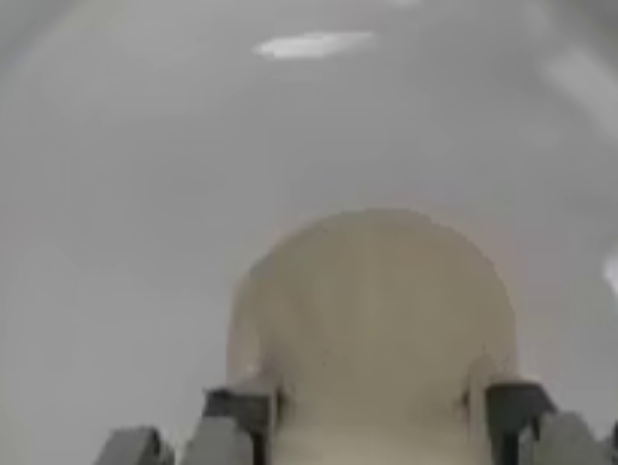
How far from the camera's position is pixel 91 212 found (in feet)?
1.265

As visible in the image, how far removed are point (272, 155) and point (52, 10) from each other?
4.04 inches

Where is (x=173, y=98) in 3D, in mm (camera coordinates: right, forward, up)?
(-53, 383, 52)

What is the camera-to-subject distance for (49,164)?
1.247 feet

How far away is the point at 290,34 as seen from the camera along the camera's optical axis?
0.384 metres

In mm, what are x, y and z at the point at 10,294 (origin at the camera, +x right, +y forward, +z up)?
(-114, 384, -23)

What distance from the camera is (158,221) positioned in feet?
1.277

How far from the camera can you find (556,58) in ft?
1.284

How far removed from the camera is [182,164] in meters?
0.388

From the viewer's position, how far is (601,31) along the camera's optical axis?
1.317 feet

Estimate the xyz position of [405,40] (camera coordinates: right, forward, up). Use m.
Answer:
(0.039, 0.389, 0.076)

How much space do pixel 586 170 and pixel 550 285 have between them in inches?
1.94

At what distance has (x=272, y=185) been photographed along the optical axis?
0.393 metres

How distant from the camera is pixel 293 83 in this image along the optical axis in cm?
38.8

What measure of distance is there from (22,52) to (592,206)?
9.22 inches

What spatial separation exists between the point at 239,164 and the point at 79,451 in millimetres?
127
